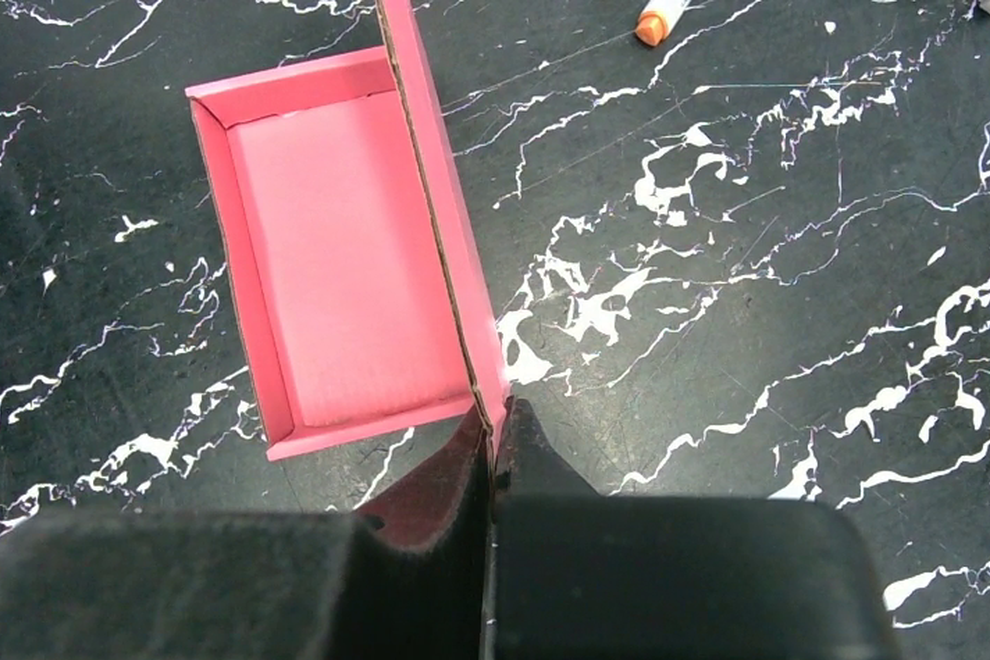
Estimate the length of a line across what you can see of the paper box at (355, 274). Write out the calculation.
True size ≈ 13.2 cm
Edge pixels: (308, 62), (391, 431)
Apparent size = √((391 − 308)² + (431 − 62)²) = 378 px
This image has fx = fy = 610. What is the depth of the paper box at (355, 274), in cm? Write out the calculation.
Depth = focal length × true size ÷ apparent size = 610 × 13.2 ÷ 378 = 21.3 cm
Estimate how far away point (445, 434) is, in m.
0.22
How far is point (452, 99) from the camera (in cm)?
23.1
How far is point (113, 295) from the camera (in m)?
0.22
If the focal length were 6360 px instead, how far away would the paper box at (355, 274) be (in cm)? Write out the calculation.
Depth = focal length × true size ÷ apparent size = 6360 × 13.2 ÷ 378 = 222.1 cm
